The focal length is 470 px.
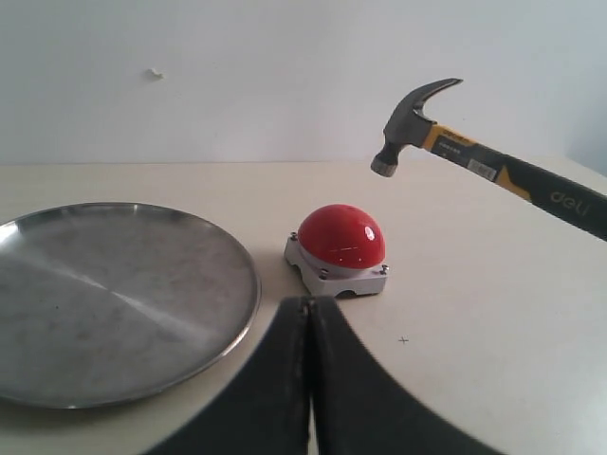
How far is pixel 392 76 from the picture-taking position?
2.399 ft

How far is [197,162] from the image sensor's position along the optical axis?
2.248 feet

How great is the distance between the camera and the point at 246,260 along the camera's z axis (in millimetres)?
469

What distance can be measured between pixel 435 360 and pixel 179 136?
0.441m

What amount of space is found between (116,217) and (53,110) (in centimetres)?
18.0

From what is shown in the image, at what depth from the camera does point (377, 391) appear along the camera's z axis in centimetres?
7.4

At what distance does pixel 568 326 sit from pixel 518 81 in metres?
0.499

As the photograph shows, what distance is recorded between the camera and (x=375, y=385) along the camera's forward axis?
76mm

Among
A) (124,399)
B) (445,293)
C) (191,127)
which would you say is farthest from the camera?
(191,127)

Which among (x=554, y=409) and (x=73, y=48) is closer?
(x=554, y=409)

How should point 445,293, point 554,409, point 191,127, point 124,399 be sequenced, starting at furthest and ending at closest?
point 191,127 → point 445,293 → point 554,409 → point 124,399

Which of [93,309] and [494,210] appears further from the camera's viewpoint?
[494,210]

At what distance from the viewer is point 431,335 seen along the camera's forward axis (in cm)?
44.5

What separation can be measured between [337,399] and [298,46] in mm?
626

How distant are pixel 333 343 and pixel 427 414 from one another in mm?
26

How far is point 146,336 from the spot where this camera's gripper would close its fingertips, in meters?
0.293

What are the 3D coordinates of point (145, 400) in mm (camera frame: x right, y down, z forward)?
(-109, 136, 329)

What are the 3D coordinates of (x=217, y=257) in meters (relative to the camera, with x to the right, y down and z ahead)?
(-0.085, 0.052, 0.475)

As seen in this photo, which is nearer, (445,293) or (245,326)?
(245,326)

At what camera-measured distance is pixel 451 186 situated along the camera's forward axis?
0.781 m

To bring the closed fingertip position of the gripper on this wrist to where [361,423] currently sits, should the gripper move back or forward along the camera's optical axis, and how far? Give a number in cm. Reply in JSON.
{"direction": "back", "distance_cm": 5.5}

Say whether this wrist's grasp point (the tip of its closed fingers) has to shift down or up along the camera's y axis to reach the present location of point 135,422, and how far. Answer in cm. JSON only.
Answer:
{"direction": "down", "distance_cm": 11.2}

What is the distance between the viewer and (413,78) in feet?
2.457

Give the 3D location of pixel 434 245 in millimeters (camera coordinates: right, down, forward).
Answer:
(170, 50, 596)

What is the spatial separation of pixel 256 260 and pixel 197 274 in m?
0.071

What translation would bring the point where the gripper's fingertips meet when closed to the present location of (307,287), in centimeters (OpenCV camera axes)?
(0.4, 4.9, 34.3)

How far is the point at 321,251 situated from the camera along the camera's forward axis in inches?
17.62
